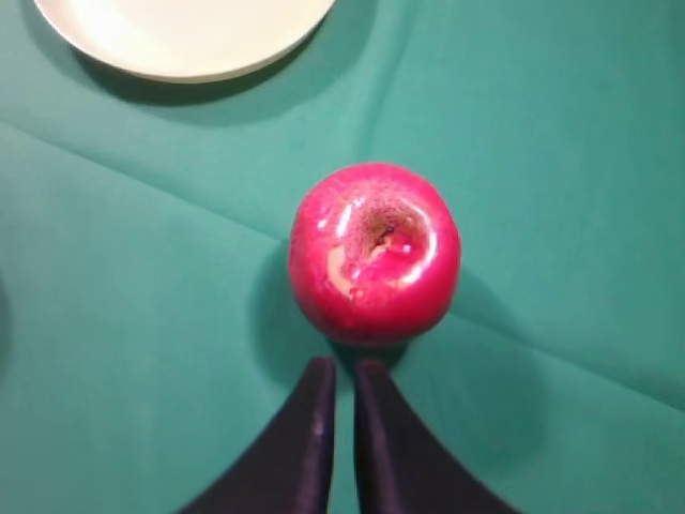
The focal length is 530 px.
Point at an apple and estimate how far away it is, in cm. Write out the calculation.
Pixel: (375, 252)
Edges: (361, 345), (387, 164)
Size in pixels = √((387 − 361)² + (345 − 164)²) = 183 px
Actual size ≈ 7.5 cm
Depth = focal length × actual size ÷ size in pixels = 530 × 7.5 ÷ 183 = 21.7 cm
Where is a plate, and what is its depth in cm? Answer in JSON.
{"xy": [157, 40], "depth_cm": 30.3}
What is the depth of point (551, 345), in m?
0.265
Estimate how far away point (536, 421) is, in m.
0.255
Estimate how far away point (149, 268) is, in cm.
26.9
